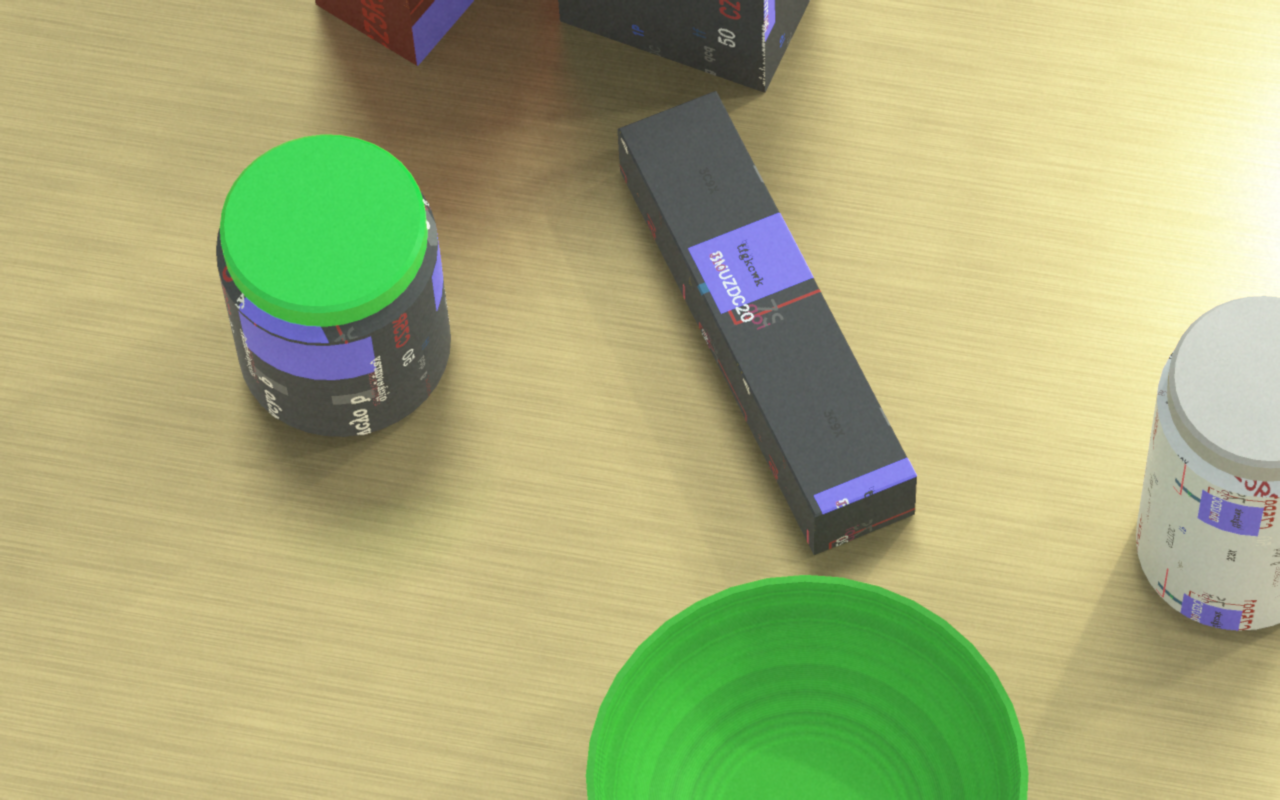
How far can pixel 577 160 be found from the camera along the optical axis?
6.348 feet

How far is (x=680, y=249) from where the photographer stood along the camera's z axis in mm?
1871

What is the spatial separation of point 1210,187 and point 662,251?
0.234 metres

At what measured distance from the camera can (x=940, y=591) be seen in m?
1.835

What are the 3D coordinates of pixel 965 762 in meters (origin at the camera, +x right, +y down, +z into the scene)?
(0.128, 0.142, 1.778)

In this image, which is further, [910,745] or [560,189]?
[560,189]

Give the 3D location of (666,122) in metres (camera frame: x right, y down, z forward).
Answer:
(0.011, -0.116, 1.900)

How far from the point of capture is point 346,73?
195.9cm

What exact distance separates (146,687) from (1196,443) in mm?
437

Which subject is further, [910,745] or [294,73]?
[294,73]

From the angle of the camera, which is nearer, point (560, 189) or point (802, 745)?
point (802, 745)

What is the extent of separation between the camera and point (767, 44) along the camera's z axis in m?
1.917

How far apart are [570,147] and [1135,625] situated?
1.061 ft

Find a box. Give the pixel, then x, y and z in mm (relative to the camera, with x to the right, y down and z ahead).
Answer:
(767,323), at (52, -31, 1854)

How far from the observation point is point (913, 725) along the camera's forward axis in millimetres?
1795

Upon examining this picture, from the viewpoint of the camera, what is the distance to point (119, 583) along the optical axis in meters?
1.848

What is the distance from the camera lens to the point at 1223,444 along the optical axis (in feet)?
5.578

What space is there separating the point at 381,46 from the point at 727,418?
236 millimetres
